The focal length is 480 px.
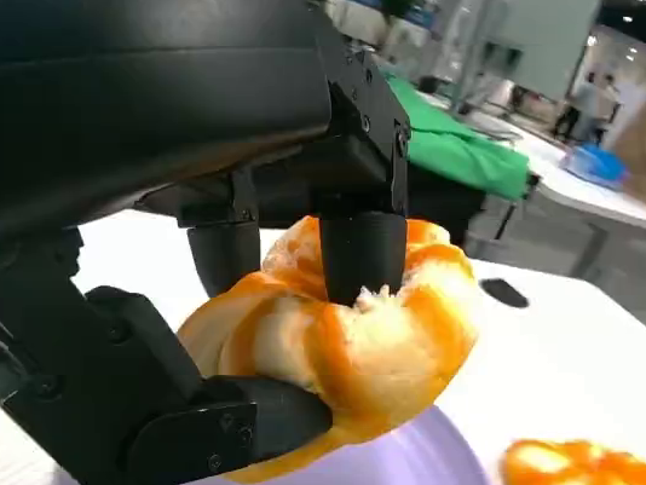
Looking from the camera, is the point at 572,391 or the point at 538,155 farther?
the point at 538,155

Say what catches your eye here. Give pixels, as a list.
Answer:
- bread (357, 333)

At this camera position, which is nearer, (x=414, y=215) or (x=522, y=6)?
(x=414, y=215)

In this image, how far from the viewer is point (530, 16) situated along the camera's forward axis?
44.04 inches

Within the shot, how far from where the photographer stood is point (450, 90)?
4.530 feet

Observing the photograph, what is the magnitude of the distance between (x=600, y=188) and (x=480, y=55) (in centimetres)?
48.5

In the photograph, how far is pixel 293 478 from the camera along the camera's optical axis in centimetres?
23.5

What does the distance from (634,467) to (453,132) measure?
2.072 ft

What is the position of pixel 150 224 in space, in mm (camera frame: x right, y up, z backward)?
(-158, 16, -443)

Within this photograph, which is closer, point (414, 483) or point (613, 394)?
point (414, 483)

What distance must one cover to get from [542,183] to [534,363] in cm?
54.6

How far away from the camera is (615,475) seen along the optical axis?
237 mm

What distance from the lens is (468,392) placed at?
0.343 meters

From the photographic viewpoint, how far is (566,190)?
89.1 cm

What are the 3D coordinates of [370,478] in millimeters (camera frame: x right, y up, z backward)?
(25, -126, -248)

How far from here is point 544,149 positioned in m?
1.354

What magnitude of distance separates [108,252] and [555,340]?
1.372 ft

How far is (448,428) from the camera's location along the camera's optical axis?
26.5cm
